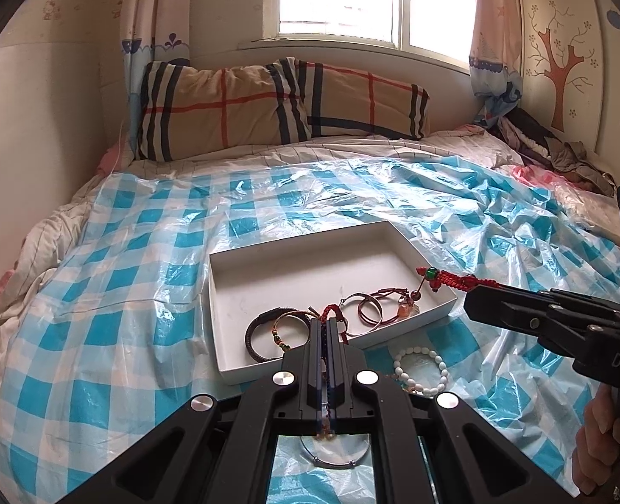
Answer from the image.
In this picture, how far from the camera is the plastic sheet at (107, 290)? A rough figure will do.
about 320 millimetres

What's the camera depth reading for the bed at (362, 147)? A rough figure will do.
about 823 millimetres

Less than 700 millimetres between the lens and the point at (526, 261)? Answer yes or no.
yes

Which would the camera see as farther away: the point at (399, 302) or the point at (484, 131)?
the point at (484, 131)

The point at (429, 323) further away than the point at (229, 103)? Answer yes or no.
no

Between the bed at (362, 147) and the point at (429, 323), what's the distance? A rough figure will do.
about 687 millimetres

Estimate the camera's range to the point at (147, 300). A rough figure will do.
about 308 millimetres

